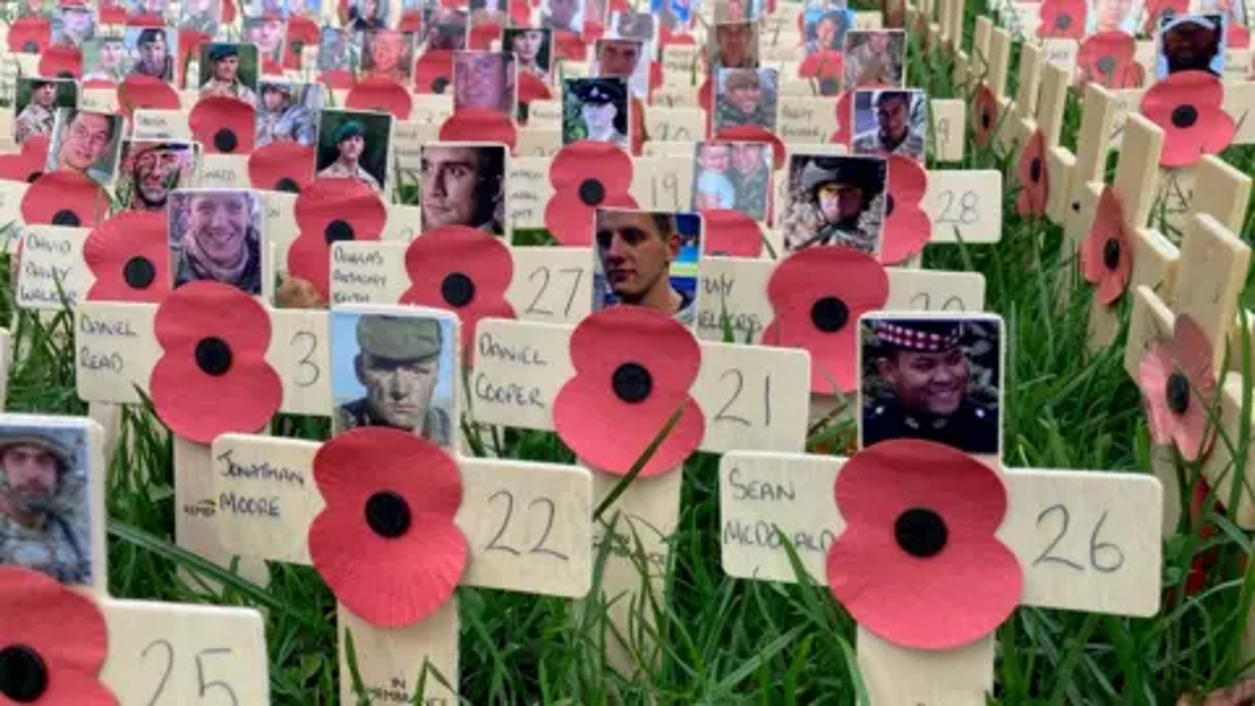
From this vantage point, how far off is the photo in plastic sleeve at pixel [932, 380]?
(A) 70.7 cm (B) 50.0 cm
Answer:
B
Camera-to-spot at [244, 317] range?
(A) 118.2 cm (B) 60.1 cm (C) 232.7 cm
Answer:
B
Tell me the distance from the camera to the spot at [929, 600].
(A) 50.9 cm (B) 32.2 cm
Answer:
A
